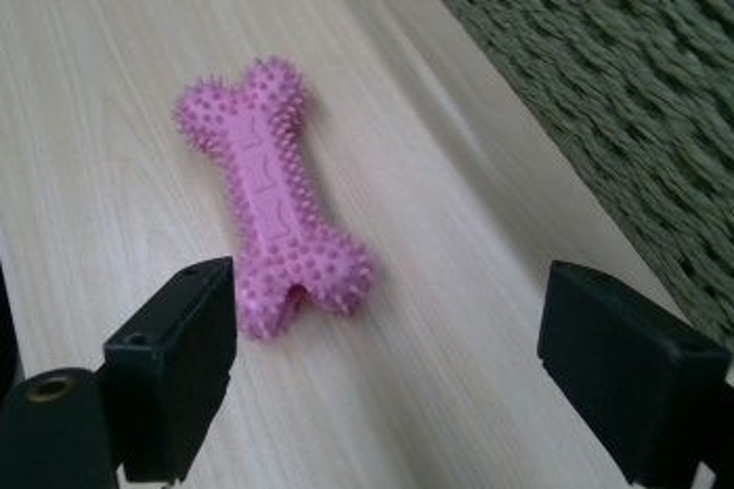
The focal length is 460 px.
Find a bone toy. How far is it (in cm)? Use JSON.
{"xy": [271, 204], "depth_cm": 16.9}
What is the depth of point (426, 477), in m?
0.16
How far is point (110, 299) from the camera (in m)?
0.19
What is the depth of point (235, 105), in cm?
18.8
